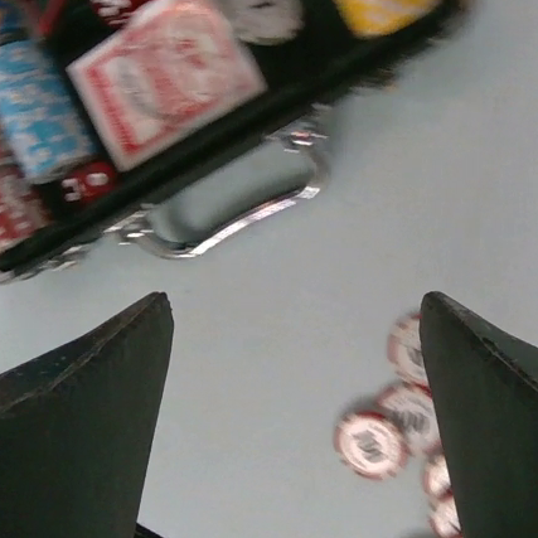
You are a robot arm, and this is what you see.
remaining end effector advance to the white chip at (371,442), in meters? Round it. That'd be 0.02 meters.
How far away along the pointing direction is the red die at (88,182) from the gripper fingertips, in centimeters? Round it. Around 12 centimeters forward.
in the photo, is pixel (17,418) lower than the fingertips Yes.
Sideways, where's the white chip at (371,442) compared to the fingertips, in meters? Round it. 0.04 meters right, roughly.
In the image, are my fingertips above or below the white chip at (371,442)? The fingertips appear above the white chip at (371,442) in the image.
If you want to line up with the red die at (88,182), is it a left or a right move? My answer: left.
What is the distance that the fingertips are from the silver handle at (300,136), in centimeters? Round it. The fingertips are 13 centimeters from the silver handle at (300,136).
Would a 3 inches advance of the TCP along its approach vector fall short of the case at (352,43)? Yes.
